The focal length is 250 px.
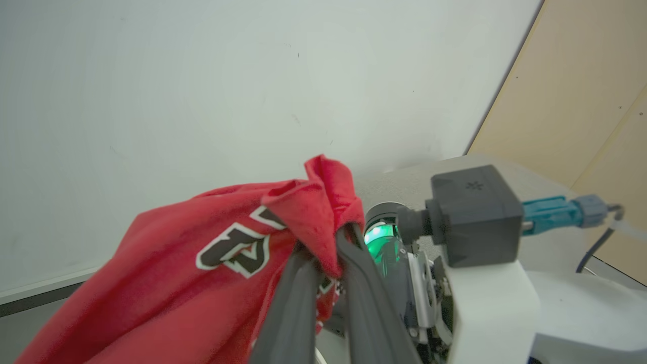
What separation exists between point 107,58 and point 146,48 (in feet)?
0.220

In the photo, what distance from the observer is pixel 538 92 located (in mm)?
1000

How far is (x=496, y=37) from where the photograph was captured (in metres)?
1.137

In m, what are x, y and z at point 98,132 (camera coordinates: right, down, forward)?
(-0.427, -0.115, 0.446)

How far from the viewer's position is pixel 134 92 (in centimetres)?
45.4

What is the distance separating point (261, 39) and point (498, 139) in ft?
3.769

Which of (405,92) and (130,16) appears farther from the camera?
(405,92)

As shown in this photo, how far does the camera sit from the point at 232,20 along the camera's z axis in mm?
500

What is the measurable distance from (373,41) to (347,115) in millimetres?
231

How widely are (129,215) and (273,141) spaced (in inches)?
15.34

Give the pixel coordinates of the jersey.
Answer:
(192, 263)

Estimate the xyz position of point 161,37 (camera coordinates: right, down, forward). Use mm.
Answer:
(-303, -289, 441)

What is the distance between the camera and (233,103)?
0.581 meters

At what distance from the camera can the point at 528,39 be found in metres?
1.026

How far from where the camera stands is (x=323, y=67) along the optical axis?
68.3cm

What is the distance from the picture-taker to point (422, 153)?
49.90 inches

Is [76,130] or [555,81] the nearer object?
[76,130]

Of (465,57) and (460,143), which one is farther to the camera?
(460,143)
